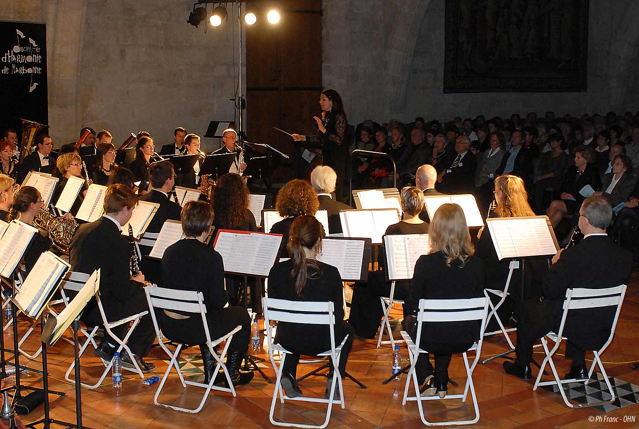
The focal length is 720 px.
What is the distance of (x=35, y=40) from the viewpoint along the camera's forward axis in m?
11.9

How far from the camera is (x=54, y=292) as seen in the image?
3.64 m

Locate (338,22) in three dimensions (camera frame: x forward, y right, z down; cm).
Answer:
(1444, 38, -388)

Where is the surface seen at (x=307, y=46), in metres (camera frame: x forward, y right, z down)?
(14.22, -0.24, -3.34)

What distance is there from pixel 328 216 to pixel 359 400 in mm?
2055

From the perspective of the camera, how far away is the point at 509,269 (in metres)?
5.76

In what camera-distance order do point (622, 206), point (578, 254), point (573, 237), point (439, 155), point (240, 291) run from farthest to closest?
point (439, 155)
point (622, 206)
point (240, 291)
point (573, 237)
point (578, 254)

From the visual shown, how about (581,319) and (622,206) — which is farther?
(622,206)

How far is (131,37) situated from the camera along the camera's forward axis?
13.0 metres

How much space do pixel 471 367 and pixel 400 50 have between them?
11163mm

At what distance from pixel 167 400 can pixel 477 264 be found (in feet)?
7.32

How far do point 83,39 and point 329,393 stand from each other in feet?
32.6

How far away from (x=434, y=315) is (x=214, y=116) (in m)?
10.1

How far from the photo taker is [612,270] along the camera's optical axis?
4.61 meters

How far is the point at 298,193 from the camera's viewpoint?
5867 mm

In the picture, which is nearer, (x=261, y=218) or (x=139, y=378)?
(x=139, y=378)

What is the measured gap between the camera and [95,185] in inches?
268

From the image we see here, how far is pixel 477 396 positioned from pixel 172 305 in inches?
84.1

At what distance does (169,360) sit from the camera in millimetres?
5496

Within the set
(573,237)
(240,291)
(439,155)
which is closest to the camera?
(573,237)

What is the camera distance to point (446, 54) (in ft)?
52.2

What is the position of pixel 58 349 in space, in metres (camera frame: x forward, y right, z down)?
(5.82, -2.12, 1.10)

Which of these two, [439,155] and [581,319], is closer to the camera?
[581,319]
